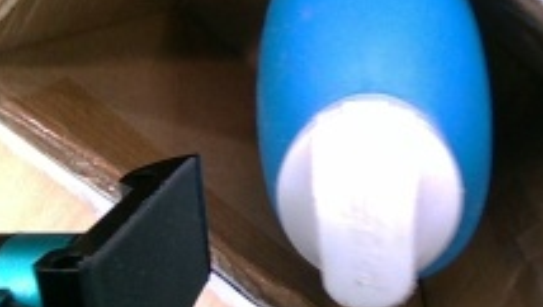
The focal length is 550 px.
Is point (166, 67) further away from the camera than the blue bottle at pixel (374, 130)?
Yes
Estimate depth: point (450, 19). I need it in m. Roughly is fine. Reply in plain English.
The estimated depth of point (450, 19) from the camera is 0.11 m.
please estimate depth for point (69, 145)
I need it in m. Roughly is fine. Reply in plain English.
The range from the camera to point (69, 145) is 0.14 m.
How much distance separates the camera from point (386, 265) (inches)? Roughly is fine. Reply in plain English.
The distance between the lens and point (386, 265) is 3 in.
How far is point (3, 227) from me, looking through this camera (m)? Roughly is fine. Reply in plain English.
Point (3, 227) appears at a camera distance of 0.37 m.
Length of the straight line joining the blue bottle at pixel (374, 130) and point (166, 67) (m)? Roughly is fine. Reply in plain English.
A string stretched from the blue bottle at pixel (374, 130) to point (166, 67) would measure 0.14 m.
